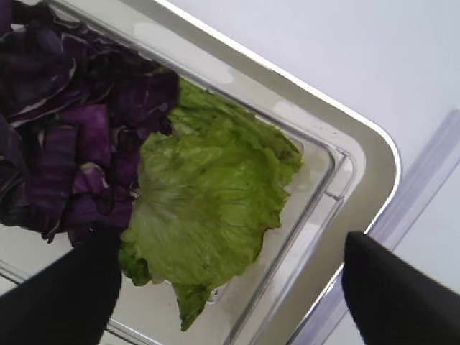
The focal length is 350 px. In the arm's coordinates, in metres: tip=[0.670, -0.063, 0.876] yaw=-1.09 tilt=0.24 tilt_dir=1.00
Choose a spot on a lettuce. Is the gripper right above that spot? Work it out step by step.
Lettuce: pixel (209, 208)
Where the gripper would land: (245, 201)
Gap right in the image ≈ -0.018 m
Gap up in the image ≈ -0.003 m
Image right, in the arm's axes = (cos(yaw), sin(yaw)) = (cos(-1.09), sin(-1.09)) = (0.462, -0.887)
Image up, in the arm's axes = (-sin(yaw), cos(yaw)) = (0.887, 0.462)
Move = gap right * image right + gap up * image up = -0.018 * (0.462, -0.887) + (-0.003) * (0.887, 0.462) = (-0.011, 0.015) m
Target = tip + move = (0.670, -0.063) + (-0.011, 0.015) = (0.659, -0.048) m
Length of the move = sqrt((-0.011)^2 + 0.015^2) = 0.019 m
Lined up (within 0.02 m)? 0.019 < 0.02, so yes
